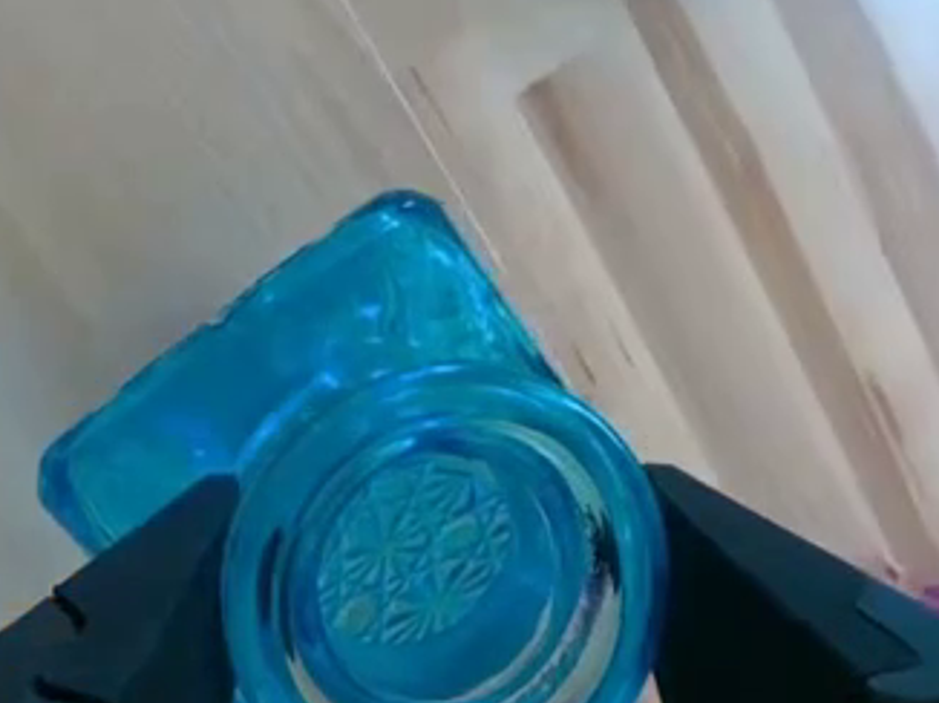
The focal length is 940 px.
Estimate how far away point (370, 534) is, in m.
0.094
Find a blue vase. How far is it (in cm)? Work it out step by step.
Position in the image: (445, 560)
Opposite edges: (234, 667), (575, 401)
Apparent size = sqrt((575 - 234)^2 + (667 - 401)^2) = 432 px
Real size ≈ 4.2 cm
Depth = focal length * real size / apparent size = 940 * 4.2 / 432 = 9.1 cm
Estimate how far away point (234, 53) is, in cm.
20.6
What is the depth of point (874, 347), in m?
0.310
